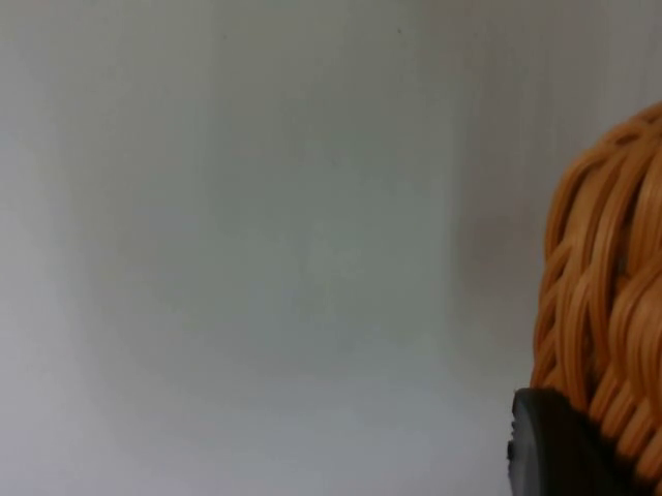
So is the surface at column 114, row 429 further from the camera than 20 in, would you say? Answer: no
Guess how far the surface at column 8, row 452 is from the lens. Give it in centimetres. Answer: 20.6 cm
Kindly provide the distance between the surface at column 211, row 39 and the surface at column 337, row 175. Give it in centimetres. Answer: 6.1 cm
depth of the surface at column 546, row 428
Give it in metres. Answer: 0.124 m
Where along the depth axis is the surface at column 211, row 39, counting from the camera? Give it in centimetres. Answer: 19.2 cm
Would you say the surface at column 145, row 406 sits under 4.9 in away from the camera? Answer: no
